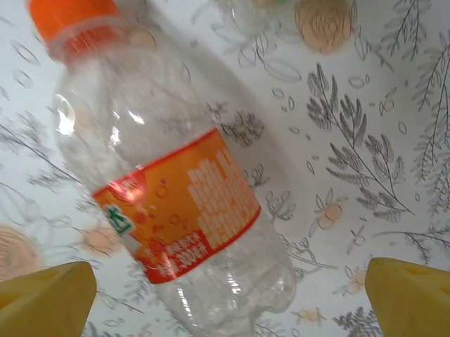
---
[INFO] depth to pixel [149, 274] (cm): 10.2
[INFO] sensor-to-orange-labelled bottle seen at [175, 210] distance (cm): 9.6
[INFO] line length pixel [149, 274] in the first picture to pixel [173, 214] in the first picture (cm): 2.6
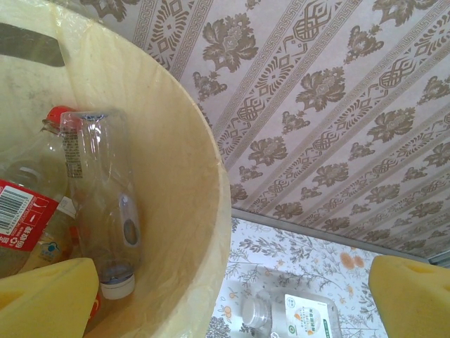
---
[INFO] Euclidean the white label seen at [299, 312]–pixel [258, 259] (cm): 11.8
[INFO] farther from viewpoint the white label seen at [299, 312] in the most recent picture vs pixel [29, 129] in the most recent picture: white label seen at [299, 312] in the most recent picture
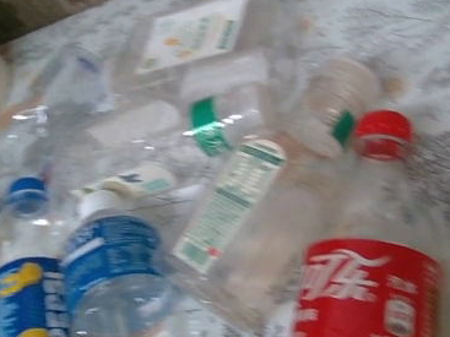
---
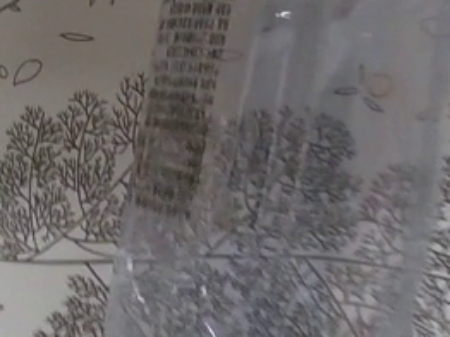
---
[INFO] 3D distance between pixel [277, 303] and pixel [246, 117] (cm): 4.3
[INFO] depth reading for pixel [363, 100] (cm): 15.1
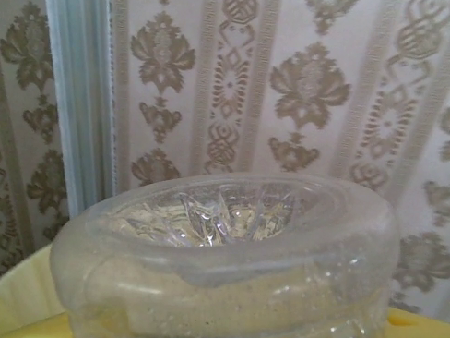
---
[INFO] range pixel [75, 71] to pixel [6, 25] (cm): 7.1
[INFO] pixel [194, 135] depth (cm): 37.0
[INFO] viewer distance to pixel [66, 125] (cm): 37.3
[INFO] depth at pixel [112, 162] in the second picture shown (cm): 25.6
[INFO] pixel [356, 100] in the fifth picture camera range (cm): 29.8
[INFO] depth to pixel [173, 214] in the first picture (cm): 9.6
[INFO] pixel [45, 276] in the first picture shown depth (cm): 7.8
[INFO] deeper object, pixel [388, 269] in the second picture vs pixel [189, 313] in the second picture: pixel [189, 313] in the second picture
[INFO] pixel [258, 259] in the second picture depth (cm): 51.8
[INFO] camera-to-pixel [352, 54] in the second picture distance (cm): 33.5
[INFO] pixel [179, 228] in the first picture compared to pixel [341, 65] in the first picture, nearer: pixel [179, 228] in the first picture
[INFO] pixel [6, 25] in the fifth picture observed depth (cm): 29.3
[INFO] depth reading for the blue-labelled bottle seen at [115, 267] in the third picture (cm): 26.2
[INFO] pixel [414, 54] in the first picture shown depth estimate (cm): 14.2
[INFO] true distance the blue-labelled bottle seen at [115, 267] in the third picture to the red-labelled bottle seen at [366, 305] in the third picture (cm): 13.9
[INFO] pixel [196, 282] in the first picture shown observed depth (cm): 10.2
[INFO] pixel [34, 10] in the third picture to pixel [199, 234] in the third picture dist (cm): 55.2
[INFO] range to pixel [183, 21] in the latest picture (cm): 32.6
